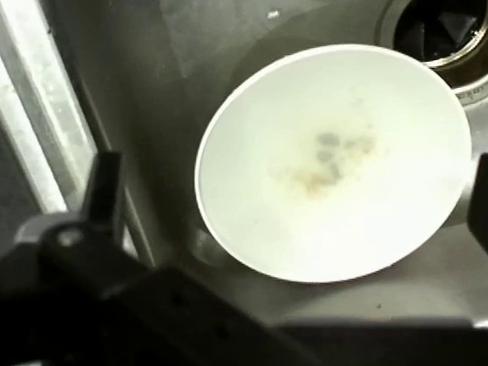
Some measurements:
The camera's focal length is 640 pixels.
**The white bowl less wide than 8 centimetres?
[a] No
[b] Yes**
[a]

**So how far away from us is the drain near [459, 20] in this picture?
[a] 49.1 centimetres
[b] 26.8 centimetres**
[a]

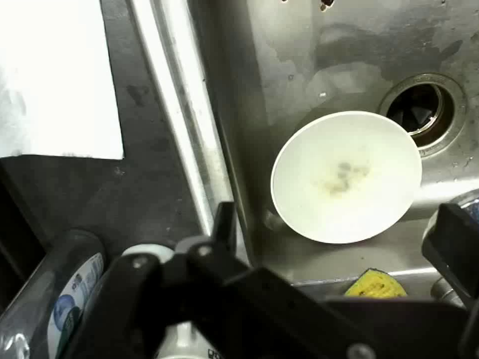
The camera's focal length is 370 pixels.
**So how far away from us is the paper in this picture?
[a] 32.1 centimetres
[b] 3.1 centimetres
[c] 14.7 centimetres
[d] 6.8 centimetres**
[a]

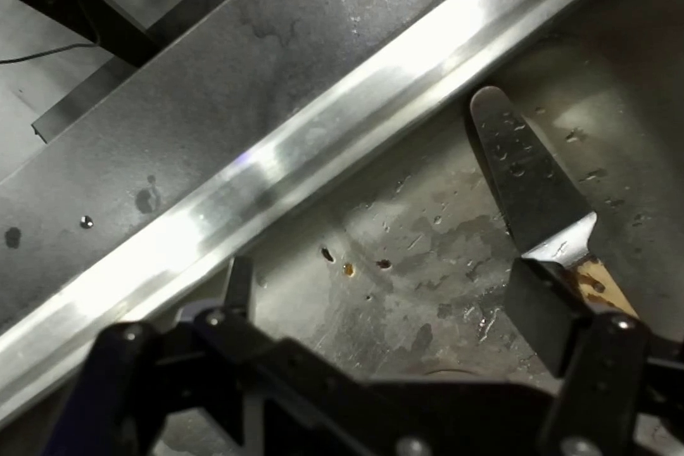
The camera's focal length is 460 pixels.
**So how far away from us is the worn wooden handle in this picture?
[a] 145.0 centimetres
[b] 302.2 centimetres
[c] 33.4 centimetres
[d] 69.6 centimetres**
[c]

